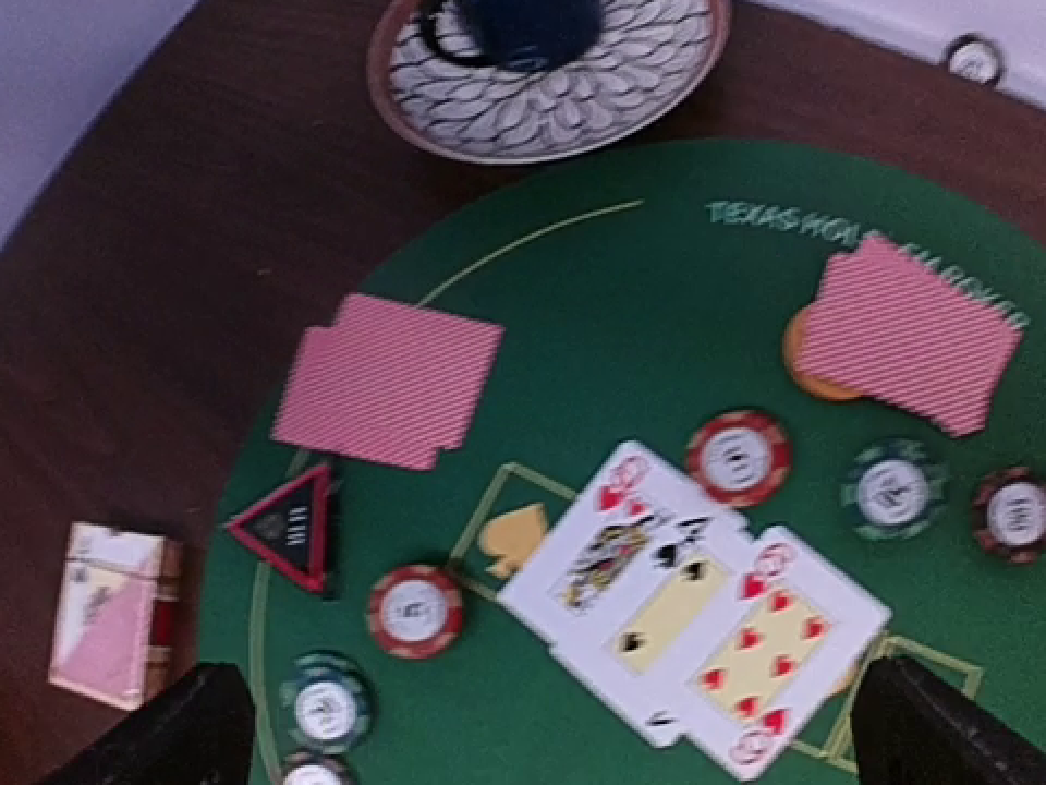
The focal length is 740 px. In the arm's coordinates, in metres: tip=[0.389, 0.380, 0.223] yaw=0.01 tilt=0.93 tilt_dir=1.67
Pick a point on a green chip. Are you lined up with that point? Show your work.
Green chip: pixel (892, 491)
Going straight down, the gripper lands at: (620, 704)
Offset right in the picture ~ 0.115 m
Offset up in the picture ~ 0.073 m
Picture right, in the arm's axes = (cos(yaw), sin(yaw)) = (cos(0.01), sin(0.01)) = (1.000, 0.010)
Picture up, in the arm's axes = (-sin(yaw), cos(yaw)) = (-0.010, 1.000)
Move = offset right * picture right + offset up * picture up = 0.115 * (1.000, 0.010) + 0.073 * (-0.010, 1.000) = (0.114, 0.074) m
Target = tip + move = (0.389, 0.380) + (0.114, 0.074) = (0.503, 0.454) m
Distance to move = sqrt(0.114**2 + 0.074**2) = 0.136 m
Lined up (within 0.02 m)? 0.136 >= 0.02, so no
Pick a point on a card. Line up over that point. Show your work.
Card: pixel (761, 655)
Going straight down, the gripper lands at: (620, 704)
Offset right in the picture ~ 0.057 m
Offset up in the picture ~ 0.015 m
Picture right, in the arm's axes = (cos(yaw), sin(yaw)) = (cos(0.01), sin(0.01)) = (1.000, 0.010)
Picture up, in the arm's axes = (-sin(yaw), cos(yaw)) = (-0.010, 1.000)
Move = offset right * picture right + offset up * picture up = 0.057 * (1.000, 0.010) + 0.015 * (-0.010, 1.000) = (0.057, 0.016) m
Target = tip + move = (0.389, 0.380) + (0.057, 0.016) = (0.446, 0.396) m
Distance to move = sqrt(0.057**2 + 0.016**2) = 0.059 m
Lined up before moving (within 0.02 m)? 0.059 >= 0.02, so no
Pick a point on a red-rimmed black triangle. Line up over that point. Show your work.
Red-rimmed black triangle: pixel (282, 528)
Going straight down, the gripper lands at: (620, 704)
Offset right in the picture ~ -0.152 m
Offset up in the picture ~ 0.077 m
Picture right, in the arm's axes = (cos(yaw), sin(yaw)) = (cos(0.01), sin(0.01)) = (1.000, 0.010)
Picture up, in the arm's axes = (-sin(yaw), cos(yaw)) = (-0.010, 1.000)
Move = offset right * picture right + offset up * picture up = -0.152 * (1.000, 0.010) + 0.077 * (-0.010, 1.000) = (-0.153, 0.075) m
Target = tip + move = (0.389, 0.380) + (-0.153, 0.075) = (0.236, 0.455) m
Distance to move = sqrt((-0.153)**2 + 0.075**2) = 0.170 m
Lined up before moving (within 0.02 m)? 0.170 >= 0.02, so no
